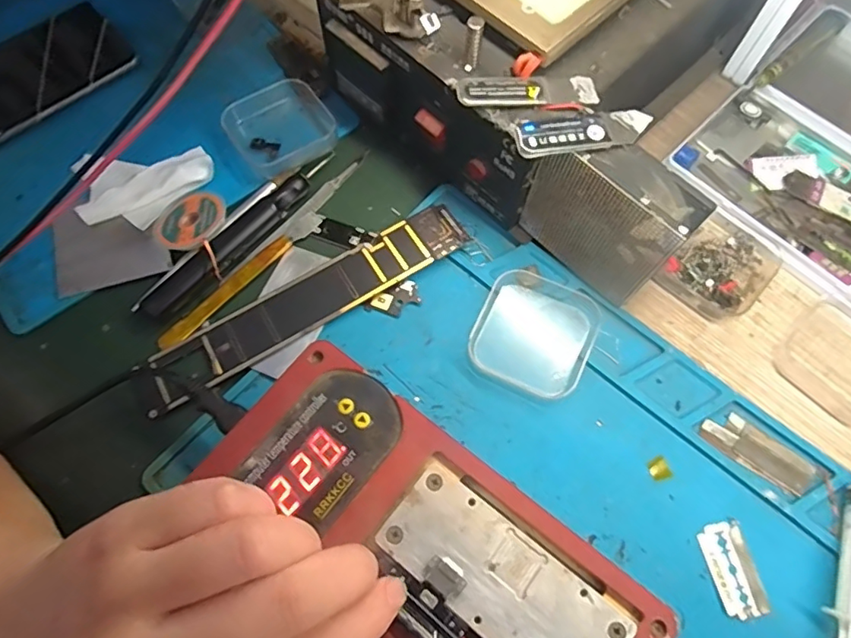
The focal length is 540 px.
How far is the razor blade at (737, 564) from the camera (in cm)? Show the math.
Edge pixels: (713, 523), (752, 619)
Physical size: about 5.1 cm
Size in pixels = sqrt((752 - 713)^2 + (619 - 523)^2) = 104 px
Depth = focal length * physical size / size in pixels = 540 * 5.1 / 104 = 26.5 cm
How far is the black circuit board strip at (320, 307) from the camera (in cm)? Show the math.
Edge pixels: (145, 392), (455, 219)
Physical size: about 20.9 cm
Size in pixels = sqrt((455 - 145)^2 + (392 - 219)^2) = 355 px
Depth = focal length * physical size / size in pixels = 540 * 20.9 / 355 = 31.8 cm
